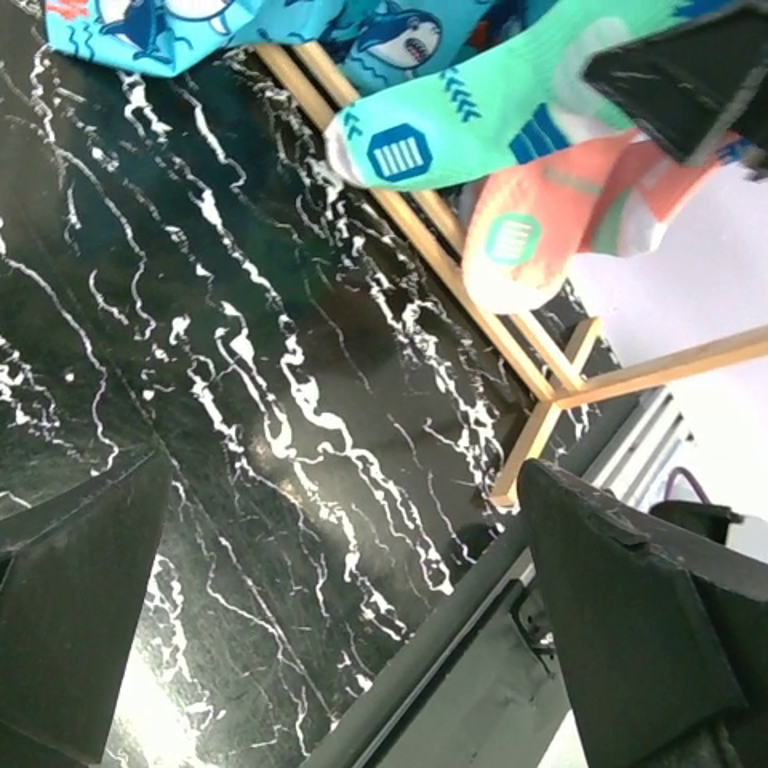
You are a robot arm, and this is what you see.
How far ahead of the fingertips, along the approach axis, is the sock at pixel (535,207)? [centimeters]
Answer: Approx. 36.4 cm.
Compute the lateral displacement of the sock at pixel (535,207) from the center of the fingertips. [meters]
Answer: 0.151 m right.
